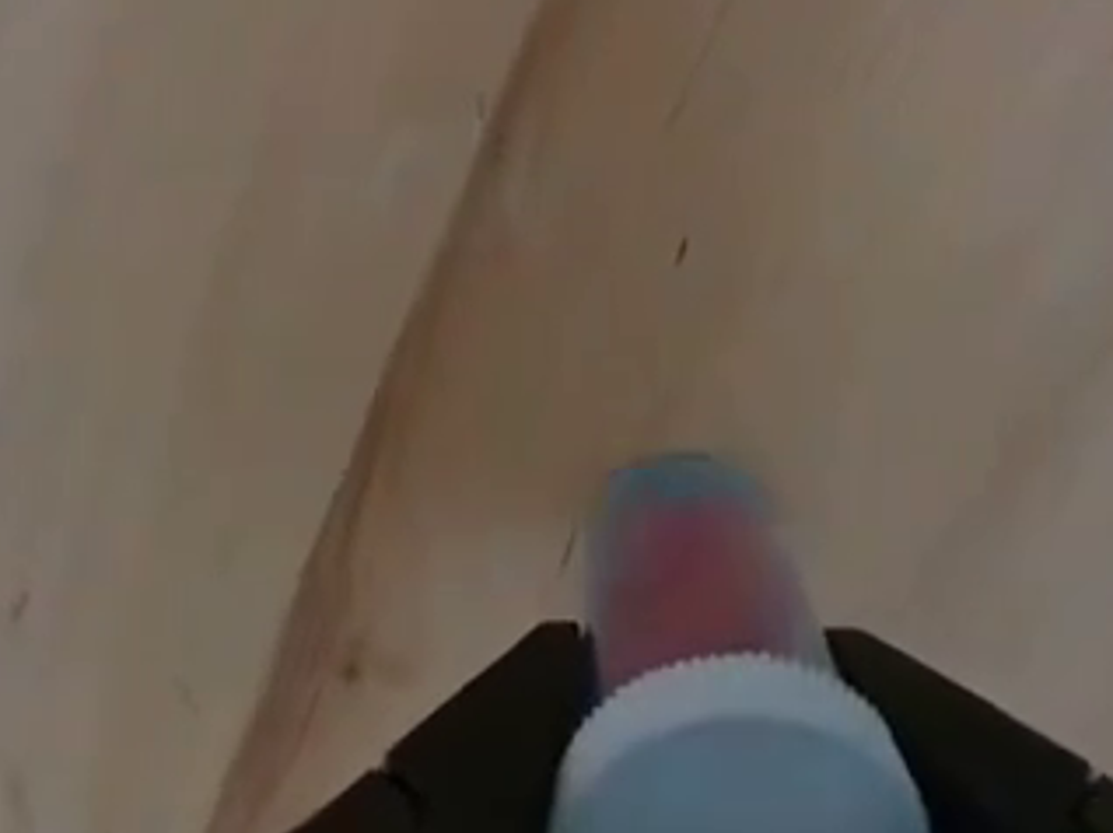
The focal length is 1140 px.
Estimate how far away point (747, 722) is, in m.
0.072
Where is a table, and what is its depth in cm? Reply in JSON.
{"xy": [12, 313], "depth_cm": 12.7}
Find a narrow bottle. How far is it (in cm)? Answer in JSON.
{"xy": [715, 743], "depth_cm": 7.2}
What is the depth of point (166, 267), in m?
0.127
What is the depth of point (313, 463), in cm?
13.5
